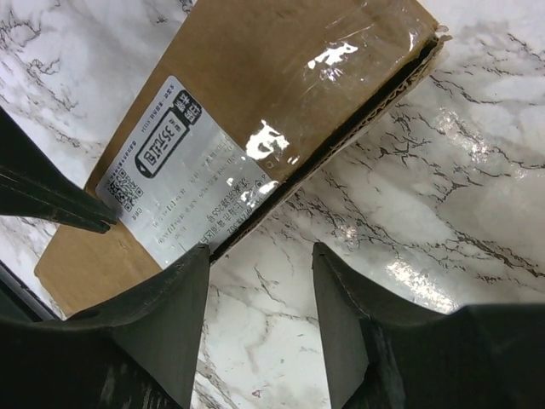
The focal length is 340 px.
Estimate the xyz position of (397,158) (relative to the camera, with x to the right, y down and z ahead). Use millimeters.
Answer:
(67, -26, 183)

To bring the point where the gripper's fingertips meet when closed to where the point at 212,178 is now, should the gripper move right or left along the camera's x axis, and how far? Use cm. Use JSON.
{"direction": "left", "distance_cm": 2.0}

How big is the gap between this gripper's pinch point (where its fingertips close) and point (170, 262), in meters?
0.045

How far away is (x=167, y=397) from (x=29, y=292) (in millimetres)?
326

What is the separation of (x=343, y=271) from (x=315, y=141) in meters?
0.047

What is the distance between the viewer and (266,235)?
0.223m

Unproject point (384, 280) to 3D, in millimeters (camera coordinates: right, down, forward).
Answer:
(67, 46, 205)

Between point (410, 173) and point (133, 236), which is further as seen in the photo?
point (410, 173)

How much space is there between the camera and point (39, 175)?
0.118 metres

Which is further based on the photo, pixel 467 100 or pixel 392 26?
pixel 467 100

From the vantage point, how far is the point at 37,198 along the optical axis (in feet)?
0.394

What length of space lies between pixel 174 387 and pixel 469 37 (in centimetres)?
19.1

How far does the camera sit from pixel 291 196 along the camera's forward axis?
0.210 m

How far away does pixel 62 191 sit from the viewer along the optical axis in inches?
5.06

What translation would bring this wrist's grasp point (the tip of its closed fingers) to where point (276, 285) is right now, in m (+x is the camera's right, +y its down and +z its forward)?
(0.007, 0.035, 0.082)

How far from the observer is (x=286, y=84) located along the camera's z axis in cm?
11.8

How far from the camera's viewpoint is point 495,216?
0.175 meters

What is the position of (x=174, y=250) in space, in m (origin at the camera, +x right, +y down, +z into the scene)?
(-0.047, 0.020, 0.155)

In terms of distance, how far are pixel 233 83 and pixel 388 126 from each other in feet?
0.313

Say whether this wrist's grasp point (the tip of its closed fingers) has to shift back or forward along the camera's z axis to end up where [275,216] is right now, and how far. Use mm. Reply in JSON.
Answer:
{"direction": "forward", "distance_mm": 68}

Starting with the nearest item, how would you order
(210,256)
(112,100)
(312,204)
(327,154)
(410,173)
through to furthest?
(327,154) < (210,256) < (410,173) < (312,204) < (112,100)

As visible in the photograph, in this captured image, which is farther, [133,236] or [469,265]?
[469,265]

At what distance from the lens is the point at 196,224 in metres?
0.147

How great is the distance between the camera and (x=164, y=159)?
14.3cm

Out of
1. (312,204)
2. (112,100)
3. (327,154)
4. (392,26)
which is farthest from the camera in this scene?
(112,100)

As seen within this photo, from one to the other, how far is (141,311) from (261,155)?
73 mm

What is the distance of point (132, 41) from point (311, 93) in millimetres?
162
